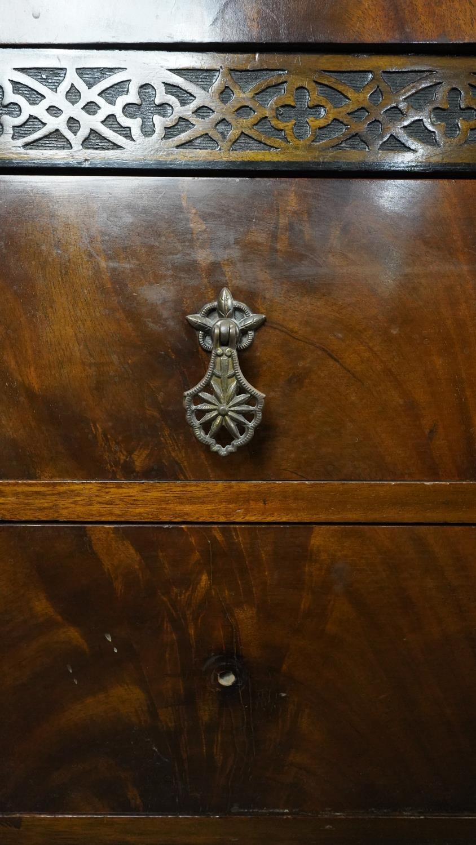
**How about the aged brass hardware, does it exceed 90 millimeters across? Answer yes or no.**
no

**wondering how long the aged brass hardware is
Roughly is fine. Answer in a sentence.**
The longest visible dimension of the aged brass hardware is 85 millimeters.

**Camera distance of the aged brass hardware? Roughly is fine. Answer in a sentence.**
Seen from the camera, the aged brass hardware lies at a depth of 405 millimeters.

